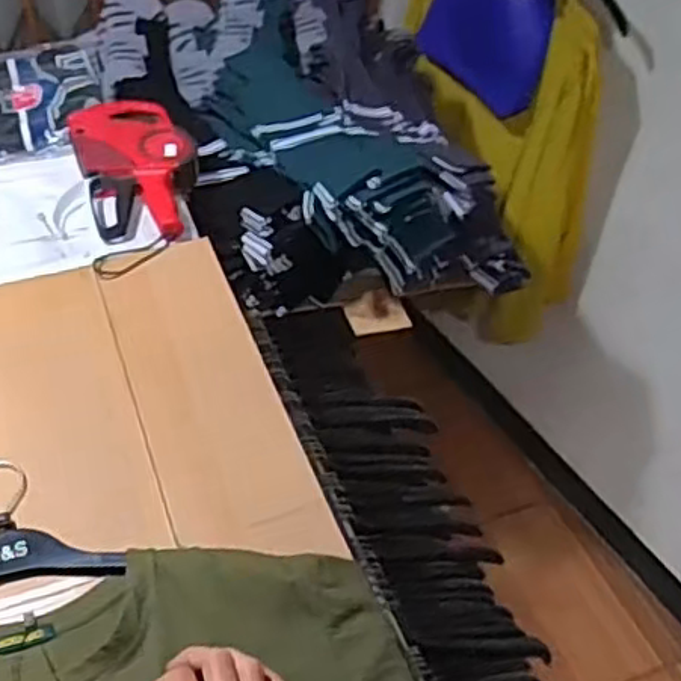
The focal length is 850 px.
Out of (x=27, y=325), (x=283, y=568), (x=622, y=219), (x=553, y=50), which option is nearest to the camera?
(x=283, y=568)

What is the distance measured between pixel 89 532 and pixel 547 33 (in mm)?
1150

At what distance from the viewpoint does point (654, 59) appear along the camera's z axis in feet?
5.279

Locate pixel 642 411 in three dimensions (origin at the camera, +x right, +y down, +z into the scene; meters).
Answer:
(0.680, 0.160, 1.966)

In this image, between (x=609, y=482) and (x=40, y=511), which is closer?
(x=40, y=511)

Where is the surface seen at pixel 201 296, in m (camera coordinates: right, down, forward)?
(-0.140, -0.044, 0.848)

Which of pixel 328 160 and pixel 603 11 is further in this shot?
pixel 603 11

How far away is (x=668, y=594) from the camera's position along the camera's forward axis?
182.4 centimetres

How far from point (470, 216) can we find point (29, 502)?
657mm

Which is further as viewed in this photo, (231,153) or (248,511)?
(231,153)

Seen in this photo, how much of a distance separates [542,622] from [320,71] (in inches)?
48.86

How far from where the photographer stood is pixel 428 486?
108.3 cm

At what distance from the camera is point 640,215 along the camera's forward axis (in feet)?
6.420

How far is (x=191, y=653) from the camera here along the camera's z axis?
581mm

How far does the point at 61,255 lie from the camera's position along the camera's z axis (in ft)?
2.976

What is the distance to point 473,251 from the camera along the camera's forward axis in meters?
1.135

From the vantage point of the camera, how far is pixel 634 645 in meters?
1.787

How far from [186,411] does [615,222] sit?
1.476 meters

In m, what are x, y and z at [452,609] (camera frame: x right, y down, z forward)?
(0.131, 0.318, 1.022)

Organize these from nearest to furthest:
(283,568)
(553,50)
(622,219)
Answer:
(283,568) < (553,50) < (622,219)

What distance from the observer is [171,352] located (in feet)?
2.623

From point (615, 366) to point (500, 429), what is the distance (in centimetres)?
30.6

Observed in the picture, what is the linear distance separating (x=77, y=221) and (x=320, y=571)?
0.521 meters
